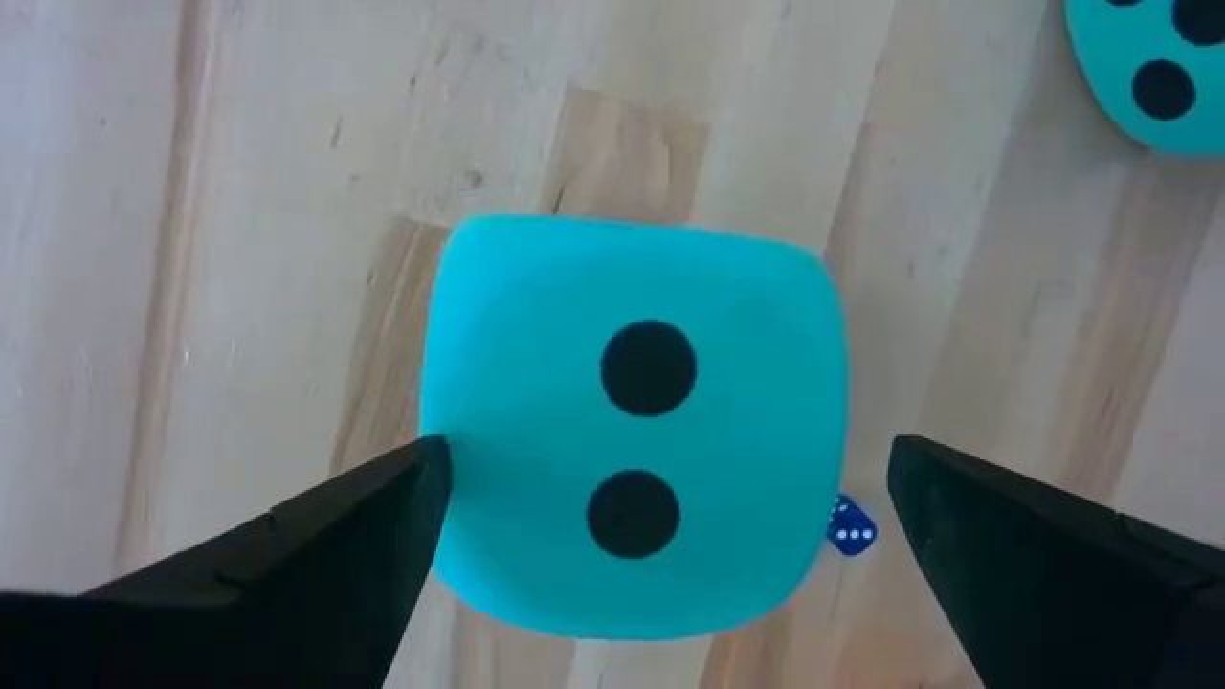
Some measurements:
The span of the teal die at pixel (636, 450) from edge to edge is 7.5 centimeters.
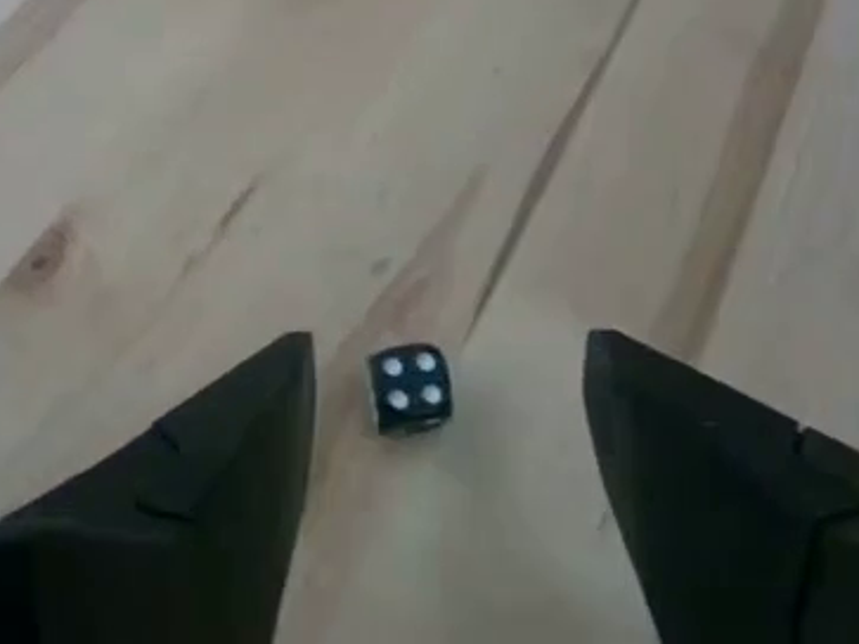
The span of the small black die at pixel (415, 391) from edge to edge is 1.4 centimeters.
